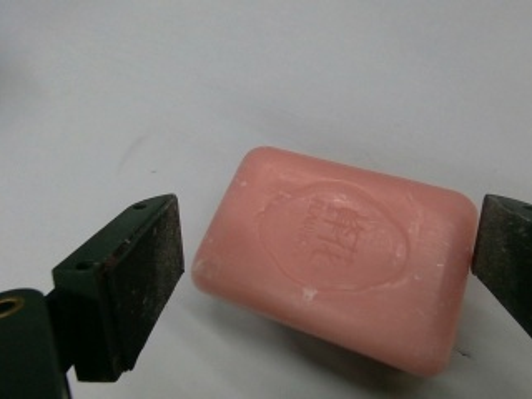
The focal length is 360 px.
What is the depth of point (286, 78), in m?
0.18
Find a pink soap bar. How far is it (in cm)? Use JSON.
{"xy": [334, 250], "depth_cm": 10.6}
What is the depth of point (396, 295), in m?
0.10
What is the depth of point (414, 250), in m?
0.10
